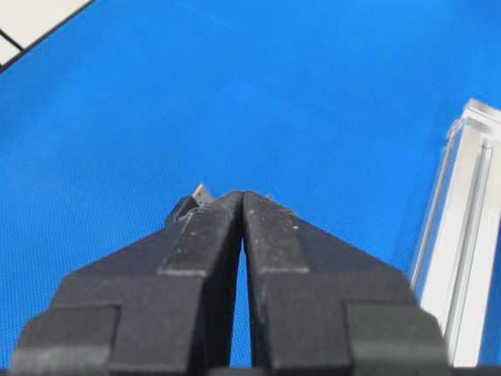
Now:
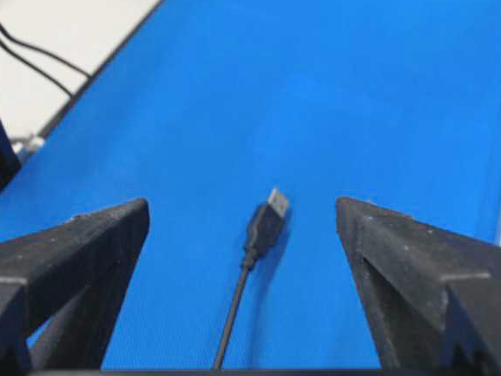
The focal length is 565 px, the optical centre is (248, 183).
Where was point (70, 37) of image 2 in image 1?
[10, 10]
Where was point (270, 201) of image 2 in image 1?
[194, 194]
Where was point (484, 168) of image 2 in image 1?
[408, 190]
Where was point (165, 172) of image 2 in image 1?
[89, 154]
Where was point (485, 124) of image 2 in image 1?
[414, 150]
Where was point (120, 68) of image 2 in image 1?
[57, 46]
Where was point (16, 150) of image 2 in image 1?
out of view
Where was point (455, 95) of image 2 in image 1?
[389, 119]
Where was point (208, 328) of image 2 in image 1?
hidden
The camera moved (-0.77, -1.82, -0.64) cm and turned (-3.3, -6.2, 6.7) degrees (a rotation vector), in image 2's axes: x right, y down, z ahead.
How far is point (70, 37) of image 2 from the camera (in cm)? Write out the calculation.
Match in image 1: (10, 10)
Lens distortion: small
Without the rotation = (10, 10) rotated by (3.3, 6.2, -6.7) degrees = (56, 7)
Parallax in y = 7 − 37 = -30 px
Pixels from centre = 7 − 183 = -176 px
Depth = (focal length × move down − pixels from centre × move ahead) / parallax = (565 × (-1.82) − (-176) × (-0.64)) / (-30) = (-1028.3 − 112.64) / (-30) = -1140.94 / (-30) = 38.0 cm
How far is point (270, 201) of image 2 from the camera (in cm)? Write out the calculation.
Match in image 1: (194, 194)
Lens distortion: small
Without the rotation = (194, 194) rotated by (3.3, 6.2, -6.7) degrees = (255, 164)
Parallax in y = 164 − 201 = -37 px
Pixels from centre = 164 − 183 = -19 px
Depth = (focal length × move down − pixels from centre × move ahead) / parallax = (565 × (-1.82) − (-19) × (-0.64)) / (-37) = (-1028.3 − 12.16) / (-37) = -1040.46 / (-37) = 28.1 cm
